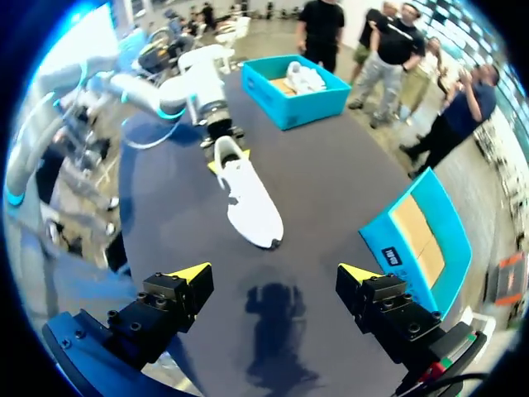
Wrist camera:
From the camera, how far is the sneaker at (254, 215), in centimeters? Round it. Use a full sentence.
Along the camera's viewing axis, the sneaker at (254, 215) is 37 centimeters out.
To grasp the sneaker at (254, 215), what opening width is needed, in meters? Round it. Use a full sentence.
From the image, the width of the sneaker at (254, 215) is estimated at 0.09 meters.
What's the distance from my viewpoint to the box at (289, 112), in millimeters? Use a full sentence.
The box at (289, 112) sits 499 millimeters from the camera.
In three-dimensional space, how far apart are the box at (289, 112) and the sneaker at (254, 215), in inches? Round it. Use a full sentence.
The vector from the box at (289, 112) to the sneaker at (254, 215) has a length of 14 inches.
